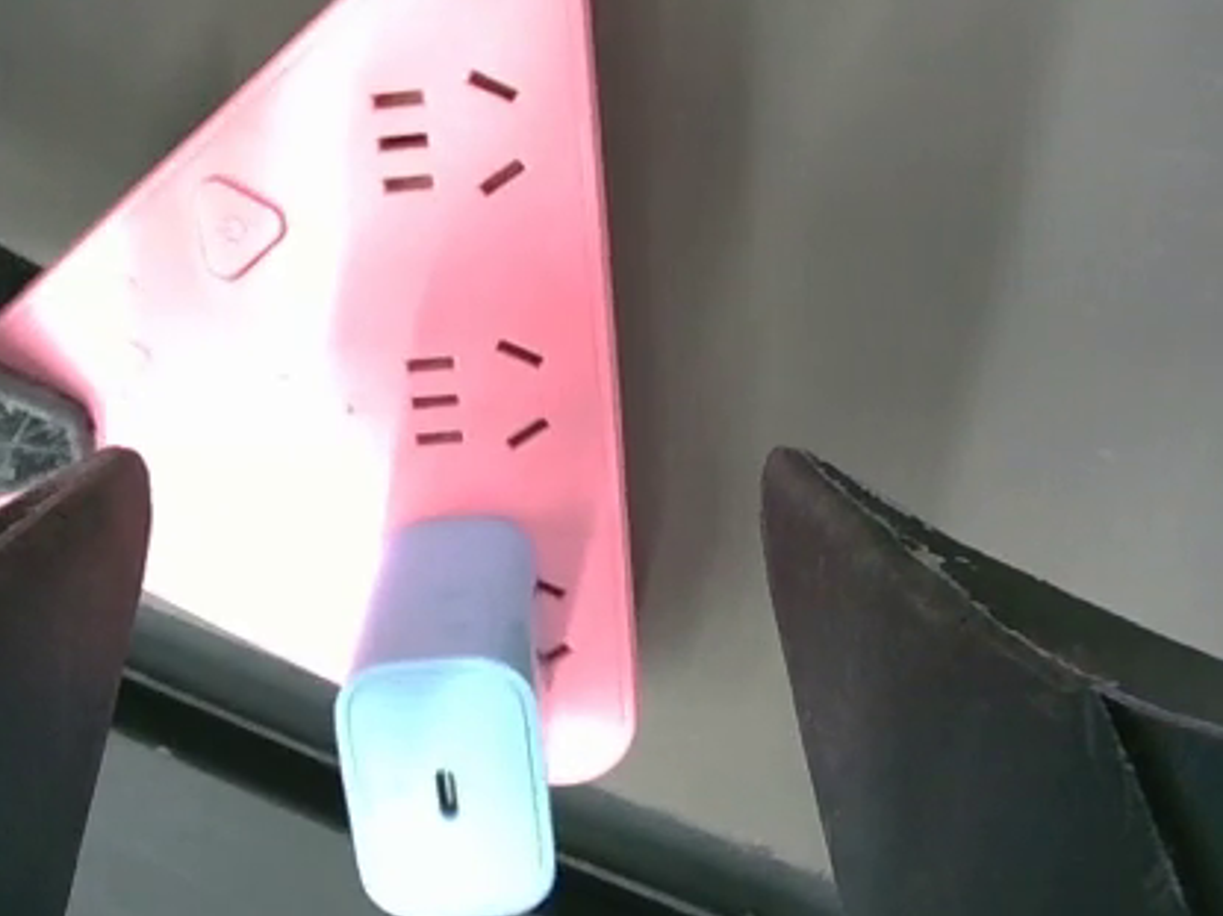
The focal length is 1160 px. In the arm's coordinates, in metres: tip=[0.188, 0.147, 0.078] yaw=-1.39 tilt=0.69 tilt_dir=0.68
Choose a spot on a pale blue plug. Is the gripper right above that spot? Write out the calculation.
Pale blue plug: at (434, 714)
Spot straight below the gripper: (536, 387)
Offset right in the picture ≈ 0.000 m
Offset up in the picture ≈ -0.033 m
Picture right, in the arm's axes = (cos(yaw), sin(yaw)) = (cos(-1.39), sin(-1.39)) = (0.180, -0.984)
Picture up, in the arm's axes = (-sin(yaw), cos(yaw)) = (0.984, 0.180)
Move = offset right × picture right + offset up × picture up = 0.000 × (0.180, -0.984) + (-0.033) × (0.984, 0.180) = (-0.032, -0.006) m
Goal = tip + move = (0.188, 0.147) + (-0.032, -0.006) = (0.156, 0.141) m
Distance to move = √((-0.032)² + (-0.006)²) = 0.033 m
Lined up (within 0.02 m)? 0.033 ≥ 0.02, so no
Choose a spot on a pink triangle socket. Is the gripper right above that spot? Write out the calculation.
Pink triangle socket: at (343, 316)
Spot straight below the gripper: (536, 387)
Offset right in the picture ≈ -0.030 m
Offset up in the picture ≈ 0.010 m
Picture right, in the arm's axes = (cos(yaw), sin(yaw)) = (cos(-1.39), sin(-1.39)) = (0.180, -0.984)
Picture up, in the arm's axes = (-sin(yaw), cos(yaw)) = (0.984, 0.180)
Move = offset right × picture right + offset up × picture up = -0.030 × (0.180, -0.984) + 0.010 × (0.984, 0.180) = (0.004, 0.031) m
Goal = tip + move = (0.188, 0.147) + (0.004, 0.031) = (0.192, 0.178) m
Distance to move = √(0.004² + 0.031²) = 0.031 m
Lined up (within 0.02 m)? 0.031 ≥ 0.02, so no
